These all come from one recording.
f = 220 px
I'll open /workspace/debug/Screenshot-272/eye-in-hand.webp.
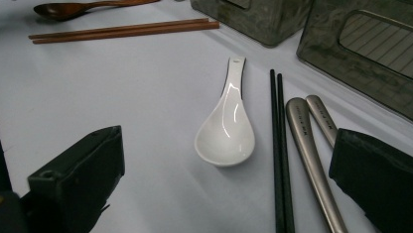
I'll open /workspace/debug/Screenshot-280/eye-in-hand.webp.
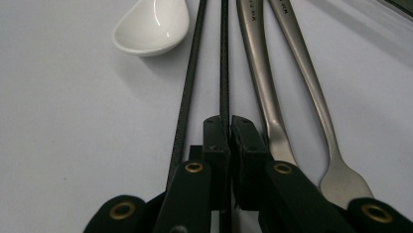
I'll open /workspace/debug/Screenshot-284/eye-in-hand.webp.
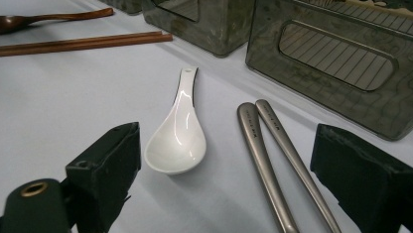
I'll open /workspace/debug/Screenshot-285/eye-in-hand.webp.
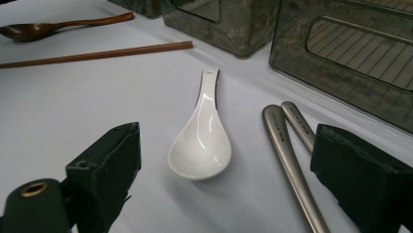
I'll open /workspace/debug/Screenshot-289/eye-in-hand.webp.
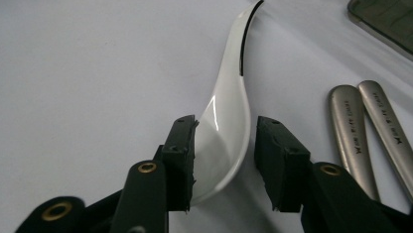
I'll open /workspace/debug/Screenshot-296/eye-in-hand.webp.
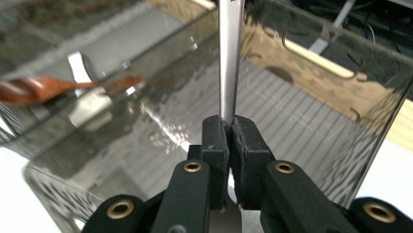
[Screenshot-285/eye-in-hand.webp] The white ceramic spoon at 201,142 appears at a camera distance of 0.158 m.
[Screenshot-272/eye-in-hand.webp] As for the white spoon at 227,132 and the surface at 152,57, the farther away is the surface at 152,57.
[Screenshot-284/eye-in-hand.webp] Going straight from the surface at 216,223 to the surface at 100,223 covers 0.085 m.
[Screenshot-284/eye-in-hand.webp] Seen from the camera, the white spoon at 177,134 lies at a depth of 0.164 m.
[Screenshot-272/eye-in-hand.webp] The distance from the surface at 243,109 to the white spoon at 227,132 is 0.026 m.
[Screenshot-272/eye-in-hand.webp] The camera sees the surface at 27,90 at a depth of 0.232 m.
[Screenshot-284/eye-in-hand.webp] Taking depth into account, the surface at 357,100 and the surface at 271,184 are 0.098 m apart.
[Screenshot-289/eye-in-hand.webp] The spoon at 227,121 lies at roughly 0.098 m from the camera.
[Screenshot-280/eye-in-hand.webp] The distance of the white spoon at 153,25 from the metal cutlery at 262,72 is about 0.072 m.
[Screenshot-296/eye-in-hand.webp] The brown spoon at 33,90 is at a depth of 0.226 m.
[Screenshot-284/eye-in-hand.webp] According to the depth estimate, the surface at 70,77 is 0.229 m from the camera.
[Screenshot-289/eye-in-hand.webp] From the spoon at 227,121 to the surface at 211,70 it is 0.048 m.
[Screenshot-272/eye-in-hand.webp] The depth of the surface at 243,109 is 0.175 m.
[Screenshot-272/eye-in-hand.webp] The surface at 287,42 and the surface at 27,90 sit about 0.290 m from each other.
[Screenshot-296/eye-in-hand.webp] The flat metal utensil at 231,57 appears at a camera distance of 0.079 m.
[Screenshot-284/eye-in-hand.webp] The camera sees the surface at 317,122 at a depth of 0.181 m.
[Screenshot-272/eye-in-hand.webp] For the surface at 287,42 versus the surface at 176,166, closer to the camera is the surface at 176,166.
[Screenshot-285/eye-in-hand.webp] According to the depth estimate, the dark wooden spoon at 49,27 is 0.308 m from the camera.
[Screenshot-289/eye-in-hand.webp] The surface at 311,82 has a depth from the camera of 0.125 m.
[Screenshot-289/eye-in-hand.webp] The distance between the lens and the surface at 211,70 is 0.134 m.
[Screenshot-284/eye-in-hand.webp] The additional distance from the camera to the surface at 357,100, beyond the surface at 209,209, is 0.032 m.
